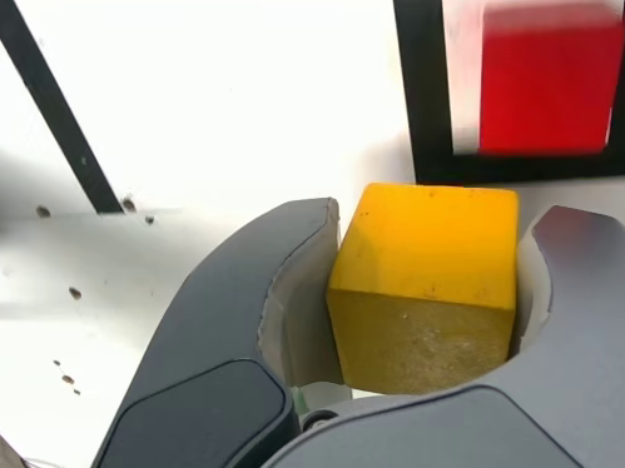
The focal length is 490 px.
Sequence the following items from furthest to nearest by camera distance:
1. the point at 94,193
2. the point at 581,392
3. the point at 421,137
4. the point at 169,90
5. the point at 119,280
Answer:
the point at 119,280
the point at 94,193
the point at 169,90
the point at 421,137
the point at 581,392

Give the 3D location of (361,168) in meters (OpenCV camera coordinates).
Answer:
(0.023, -0.031, 0.230)

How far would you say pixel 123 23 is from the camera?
0.731ft

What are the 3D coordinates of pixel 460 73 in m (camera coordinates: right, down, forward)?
(0.059, -0.064, 0.194)

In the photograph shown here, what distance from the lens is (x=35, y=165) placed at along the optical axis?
0.945 feet

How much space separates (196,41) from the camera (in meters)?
0.218

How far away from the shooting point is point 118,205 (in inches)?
11.33

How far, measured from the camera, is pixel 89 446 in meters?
0.486

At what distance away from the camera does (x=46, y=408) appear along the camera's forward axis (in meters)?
0.464

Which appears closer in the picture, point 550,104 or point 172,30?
point 550,104

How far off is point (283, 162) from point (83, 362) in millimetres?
271

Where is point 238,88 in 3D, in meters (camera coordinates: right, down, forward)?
(-0.033, -0.066, 0.225)

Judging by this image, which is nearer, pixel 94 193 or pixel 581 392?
pixel 581 392

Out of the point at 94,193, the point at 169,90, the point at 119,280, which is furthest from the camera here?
the point at 119,280

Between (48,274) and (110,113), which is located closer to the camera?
(110,113)

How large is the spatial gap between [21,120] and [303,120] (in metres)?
0.160

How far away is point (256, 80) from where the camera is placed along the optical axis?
22.1 cm

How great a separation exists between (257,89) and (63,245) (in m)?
0.183

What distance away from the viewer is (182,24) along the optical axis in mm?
215

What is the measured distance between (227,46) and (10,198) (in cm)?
18.6

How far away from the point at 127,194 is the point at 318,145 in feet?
0.394

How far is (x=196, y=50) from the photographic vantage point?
22.1 centimetres

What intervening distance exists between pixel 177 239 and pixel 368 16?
0.166 metres
